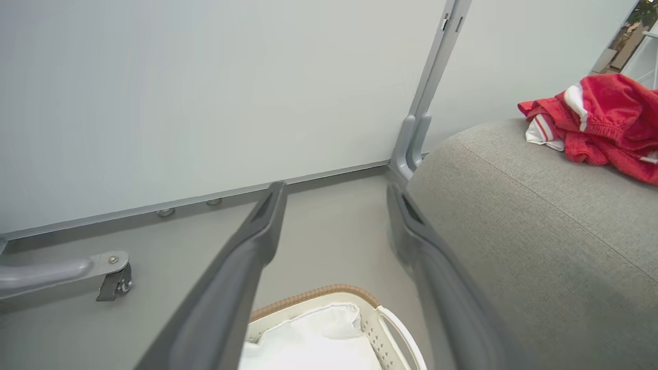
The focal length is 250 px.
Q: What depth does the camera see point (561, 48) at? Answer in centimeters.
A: 82.9
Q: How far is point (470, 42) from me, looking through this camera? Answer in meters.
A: 0.653
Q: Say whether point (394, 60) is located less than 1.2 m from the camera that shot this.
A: Yes
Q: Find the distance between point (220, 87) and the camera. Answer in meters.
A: 0.453
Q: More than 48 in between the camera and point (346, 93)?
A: No
